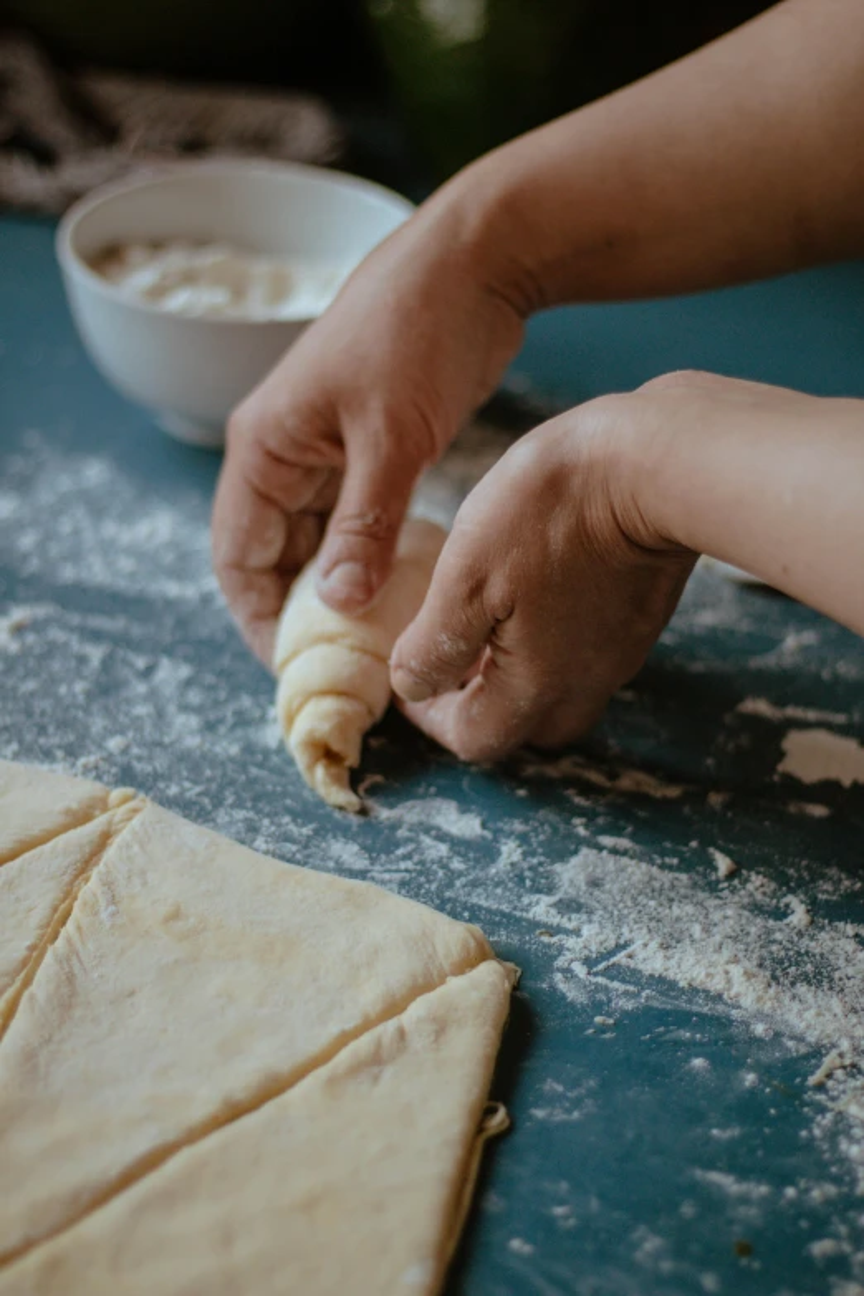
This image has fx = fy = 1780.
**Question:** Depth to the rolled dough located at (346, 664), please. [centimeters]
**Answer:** 57.5 centimeters

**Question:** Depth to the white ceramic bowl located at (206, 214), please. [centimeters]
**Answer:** 76.8 centimeters

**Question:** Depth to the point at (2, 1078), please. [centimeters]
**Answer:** 47.0 centimeters

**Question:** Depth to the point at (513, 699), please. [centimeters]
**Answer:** 55.3 centimeters

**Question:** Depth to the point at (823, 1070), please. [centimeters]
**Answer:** 49.8 centimeters

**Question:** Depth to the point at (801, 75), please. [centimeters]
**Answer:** 56.8 centimeters

